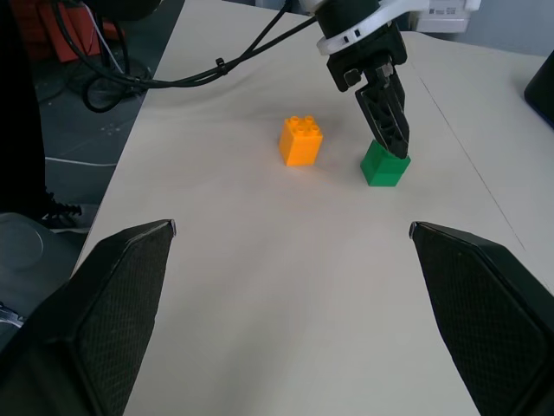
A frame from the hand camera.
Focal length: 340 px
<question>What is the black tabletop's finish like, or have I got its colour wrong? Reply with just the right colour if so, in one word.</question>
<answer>White</answer>
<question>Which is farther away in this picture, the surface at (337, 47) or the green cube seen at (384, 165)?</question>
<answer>green cube seen at (384, 165)</answer>
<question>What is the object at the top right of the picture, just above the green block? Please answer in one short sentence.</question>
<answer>It is a black robot gripper.</answer>
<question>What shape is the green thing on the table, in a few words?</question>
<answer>Roughly a cube</answer>
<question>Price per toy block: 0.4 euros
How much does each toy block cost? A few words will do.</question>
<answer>0.4 euros</answer>
